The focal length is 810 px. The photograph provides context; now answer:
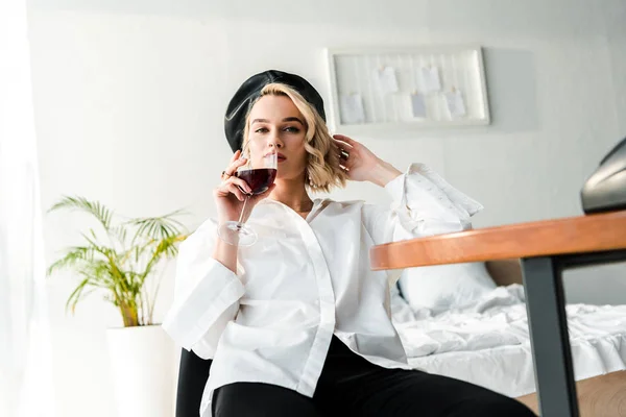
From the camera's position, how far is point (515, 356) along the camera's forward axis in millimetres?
2781

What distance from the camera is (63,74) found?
13.6 feet

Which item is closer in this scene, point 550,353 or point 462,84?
point 550,353

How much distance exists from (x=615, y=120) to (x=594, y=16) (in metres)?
0.69

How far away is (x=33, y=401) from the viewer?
12.2 ft

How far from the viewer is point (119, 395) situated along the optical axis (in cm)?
346

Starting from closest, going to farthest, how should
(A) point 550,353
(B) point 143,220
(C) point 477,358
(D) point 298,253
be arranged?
(A) point 550,353
(D) point 298,253
(C) point 477,358
(B) point 143,220

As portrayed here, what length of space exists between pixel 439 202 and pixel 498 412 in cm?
66

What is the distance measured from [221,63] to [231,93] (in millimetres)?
171

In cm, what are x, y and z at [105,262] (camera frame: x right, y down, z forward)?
(-96, 25, 375)

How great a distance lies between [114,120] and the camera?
4.18 meters

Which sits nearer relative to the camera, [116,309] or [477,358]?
[477,358]

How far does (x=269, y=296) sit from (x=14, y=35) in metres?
3.00

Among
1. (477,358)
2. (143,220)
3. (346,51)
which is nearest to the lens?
(477,358)

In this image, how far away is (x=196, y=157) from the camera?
4289mm

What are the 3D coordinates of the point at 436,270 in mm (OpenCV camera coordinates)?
(620, 311, 4059)

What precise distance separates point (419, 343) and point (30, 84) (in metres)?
2.48

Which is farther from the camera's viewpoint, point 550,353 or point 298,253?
point 298,253

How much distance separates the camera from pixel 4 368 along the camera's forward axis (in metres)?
3.18

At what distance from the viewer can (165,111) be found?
168 inches

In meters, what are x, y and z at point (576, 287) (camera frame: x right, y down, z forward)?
(1.58, 0.47, 4.86)

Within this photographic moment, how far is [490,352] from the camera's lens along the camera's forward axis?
9.14 ft

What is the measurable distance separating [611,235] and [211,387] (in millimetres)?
1073
